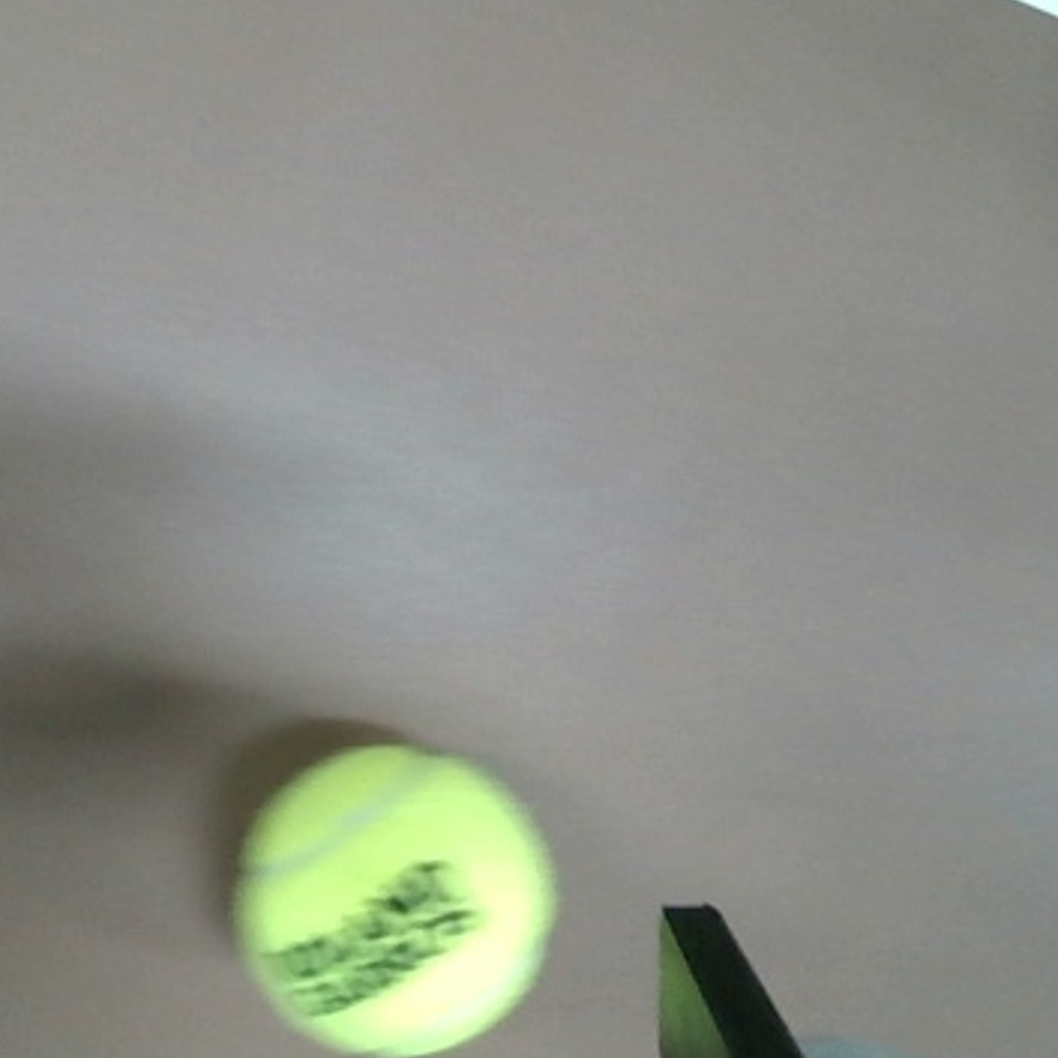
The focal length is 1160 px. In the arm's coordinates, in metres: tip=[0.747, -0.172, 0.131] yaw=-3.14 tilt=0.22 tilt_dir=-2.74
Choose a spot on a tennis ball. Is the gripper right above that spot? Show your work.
Tennis ball: at (400, 882)
Going straight down, the gripper lands at: (242, 744)
Error right in the picture ≈ 0.027 m
Error up in the picture ≈ -0.018 m
Picture right, in the arm's axes = (cos(yaw), sin(yaw)) = (cos(-3.14), sin(-3.14)) = (-1.000, -0.002)
Picture up, in the arm's axes = (-sin(yaw), cos(yaw)) = (0.002, -1.000)
Move = error right * picture right + error up * picture up = 0.027 * (-1.000, -0.002) + (-0.018) * (0.002, -1.000) = (-0.027, 0.018) m
Target = tip + move = (0.747, -0.172) + (-0.027, 0.018) = (0.720, -0.154) m
Length of the move = sqrt((-0.027)^2 + 0.018^2) = 0.032 m
Lined up (within 0.02 m)? 0.032 >= 0.02, so no
